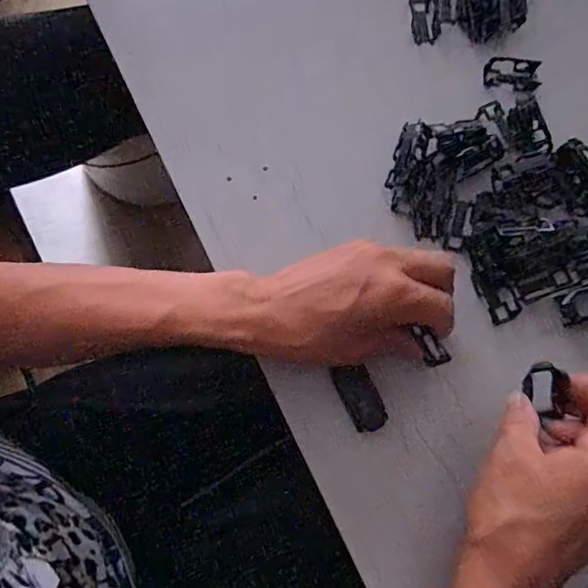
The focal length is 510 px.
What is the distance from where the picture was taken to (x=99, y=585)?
1.160 feet

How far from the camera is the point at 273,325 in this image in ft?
0.933

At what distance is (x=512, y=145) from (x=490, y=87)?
0.193 feet

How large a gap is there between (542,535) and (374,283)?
145 millimetres

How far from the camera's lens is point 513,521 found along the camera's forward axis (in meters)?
0.247

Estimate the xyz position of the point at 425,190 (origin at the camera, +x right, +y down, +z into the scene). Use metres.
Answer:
(0.092, -0.073, 0.359)

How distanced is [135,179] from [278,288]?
0.676m

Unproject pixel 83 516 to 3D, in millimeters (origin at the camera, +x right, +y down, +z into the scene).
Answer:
(-158, 167, 384)

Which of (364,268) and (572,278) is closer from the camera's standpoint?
(364,268)

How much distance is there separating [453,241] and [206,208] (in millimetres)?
308

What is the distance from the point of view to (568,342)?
1.127ft

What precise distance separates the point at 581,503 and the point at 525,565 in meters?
0.041

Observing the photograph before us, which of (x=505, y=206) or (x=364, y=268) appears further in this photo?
(x=505, y=206)

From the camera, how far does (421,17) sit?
0.406 m

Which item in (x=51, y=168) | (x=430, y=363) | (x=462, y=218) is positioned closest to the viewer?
(x=430, y=363)

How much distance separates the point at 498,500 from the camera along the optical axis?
0.255 meters

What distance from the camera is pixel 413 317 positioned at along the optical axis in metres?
0.282

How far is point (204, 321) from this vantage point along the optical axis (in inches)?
11.39

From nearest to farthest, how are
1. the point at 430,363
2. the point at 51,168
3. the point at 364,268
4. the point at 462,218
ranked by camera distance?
the point at 364,268, the point at 430,363, the point at 462,218, the point at 51,168

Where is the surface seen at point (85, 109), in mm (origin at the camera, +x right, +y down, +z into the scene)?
(-227, -201, 557)

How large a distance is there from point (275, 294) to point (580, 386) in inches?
7.00

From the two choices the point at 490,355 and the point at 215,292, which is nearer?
the point at 215,292

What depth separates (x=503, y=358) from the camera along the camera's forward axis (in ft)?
1.118
